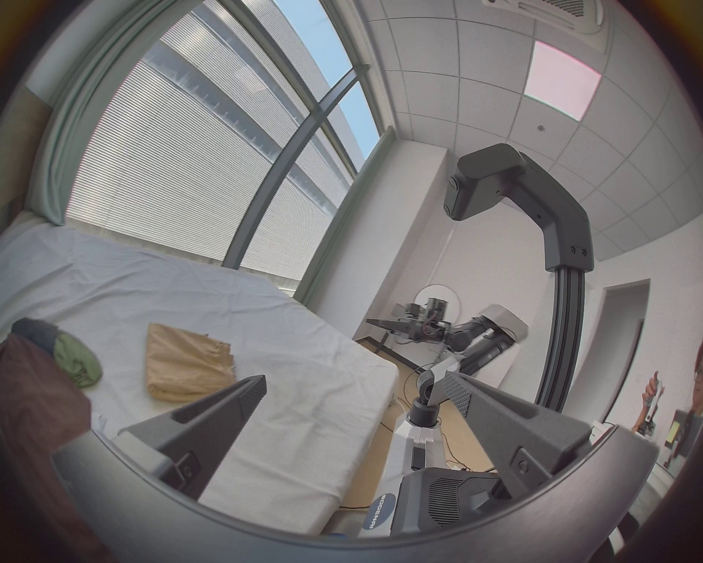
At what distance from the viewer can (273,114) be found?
1168 millimetres

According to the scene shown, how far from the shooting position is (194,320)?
576mm

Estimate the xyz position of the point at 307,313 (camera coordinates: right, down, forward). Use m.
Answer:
(-0.339, 0.237, 1.409)

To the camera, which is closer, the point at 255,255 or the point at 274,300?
the point at 274,300

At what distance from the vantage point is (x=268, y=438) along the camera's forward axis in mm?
346

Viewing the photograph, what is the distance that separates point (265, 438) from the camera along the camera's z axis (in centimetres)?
34.0

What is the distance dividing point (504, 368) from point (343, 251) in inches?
107.91

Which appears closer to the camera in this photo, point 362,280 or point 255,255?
point 255,255

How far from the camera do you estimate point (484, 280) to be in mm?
2360

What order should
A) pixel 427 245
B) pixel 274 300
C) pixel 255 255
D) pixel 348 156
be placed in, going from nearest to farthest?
pixel 274 300 → pixel 255 255 → pixel 348 156 → pixel 427 245

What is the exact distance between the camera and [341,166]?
2082 mm

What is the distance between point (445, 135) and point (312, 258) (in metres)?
2.382

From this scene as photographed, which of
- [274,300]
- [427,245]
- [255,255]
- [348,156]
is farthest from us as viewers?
[427,245]

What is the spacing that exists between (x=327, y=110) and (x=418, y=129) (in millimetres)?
1401

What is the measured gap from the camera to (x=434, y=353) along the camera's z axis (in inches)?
98.28

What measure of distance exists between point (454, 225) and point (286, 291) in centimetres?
259.8

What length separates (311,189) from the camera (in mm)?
1834

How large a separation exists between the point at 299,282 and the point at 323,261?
39.4cm

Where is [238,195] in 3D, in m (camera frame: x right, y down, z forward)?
(-0.916, -0.702, 1.313)

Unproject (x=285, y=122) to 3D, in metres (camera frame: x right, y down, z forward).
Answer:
(-0.579, -1.392, 1.300)

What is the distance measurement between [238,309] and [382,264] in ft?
5.493

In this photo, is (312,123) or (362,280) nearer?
(312,123)

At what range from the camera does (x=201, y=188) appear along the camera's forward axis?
102.2 centimetres
